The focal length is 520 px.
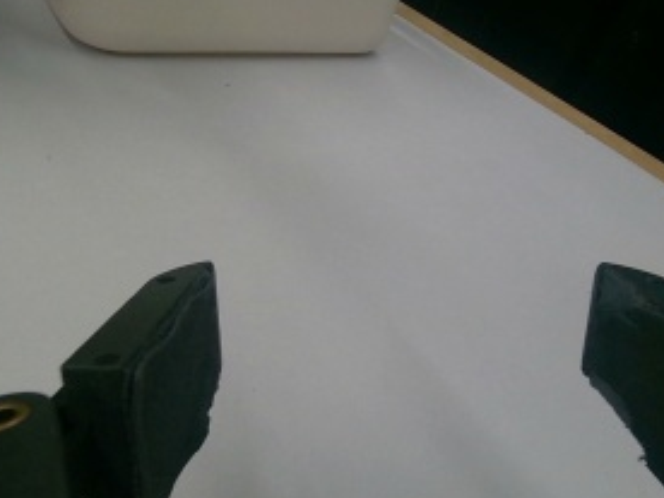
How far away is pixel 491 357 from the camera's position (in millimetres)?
209

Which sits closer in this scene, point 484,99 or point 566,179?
point 566,179

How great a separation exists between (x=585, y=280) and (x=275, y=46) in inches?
10.27

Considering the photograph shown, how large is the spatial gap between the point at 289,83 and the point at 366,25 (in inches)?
3.59

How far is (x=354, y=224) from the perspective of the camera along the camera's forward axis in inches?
10.05

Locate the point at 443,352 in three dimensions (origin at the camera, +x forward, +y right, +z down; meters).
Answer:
(0.206, 0.045, 0.041)

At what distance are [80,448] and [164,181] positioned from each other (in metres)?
0.199

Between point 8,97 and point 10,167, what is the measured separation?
0.062 metres

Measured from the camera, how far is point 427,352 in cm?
20.4

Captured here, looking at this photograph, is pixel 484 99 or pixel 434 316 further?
pixel 484 99

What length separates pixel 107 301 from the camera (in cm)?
18.9

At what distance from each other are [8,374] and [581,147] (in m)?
0.387

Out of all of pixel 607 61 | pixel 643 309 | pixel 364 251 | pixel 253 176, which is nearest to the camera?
pixel 643 309

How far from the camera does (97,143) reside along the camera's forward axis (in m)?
0.259

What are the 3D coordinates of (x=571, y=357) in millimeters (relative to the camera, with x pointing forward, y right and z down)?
(218, 103, 46)

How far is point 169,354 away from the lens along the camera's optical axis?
74 millimetres

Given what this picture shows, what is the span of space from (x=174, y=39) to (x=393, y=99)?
0.152 m

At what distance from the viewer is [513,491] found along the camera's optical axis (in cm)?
16.5

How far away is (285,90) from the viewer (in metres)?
0.349

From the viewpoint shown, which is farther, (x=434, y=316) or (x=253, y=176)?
(x=253, y=176)

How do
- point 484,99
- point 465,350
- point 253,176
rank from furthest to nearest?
point 484,99 → point 253,176 → point 465,350

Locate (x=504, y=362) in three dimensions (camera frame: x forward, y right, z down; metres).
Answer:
(0.208, 0.070, 0.046)

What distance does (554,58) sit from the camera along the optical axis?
1.392 m
